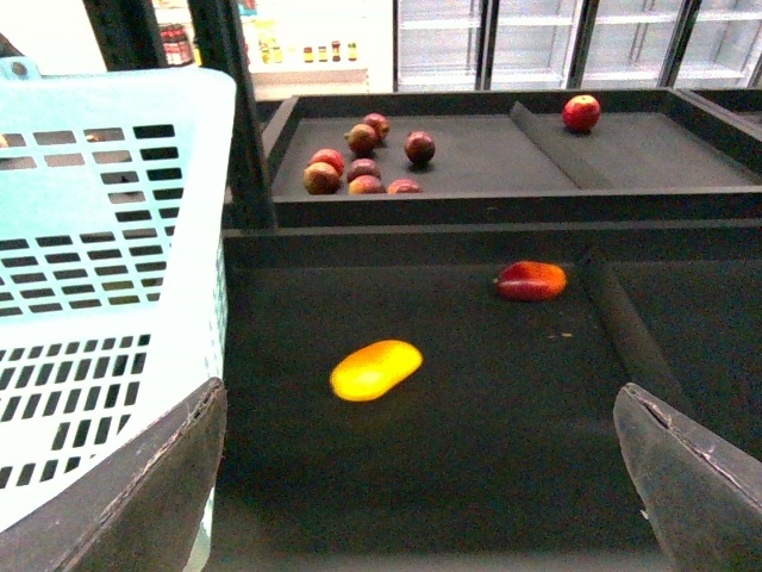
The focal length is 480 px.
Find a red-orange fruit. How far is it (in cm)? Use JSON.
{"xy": [532, 280], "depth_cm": 72.6}
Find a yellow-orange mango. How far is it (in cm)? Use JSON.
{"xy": [375, 368], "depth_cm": 57.4}
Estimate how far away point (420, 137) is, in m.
1.136
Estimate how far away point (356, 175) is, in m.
0.964
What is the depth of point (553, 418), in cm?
57.6
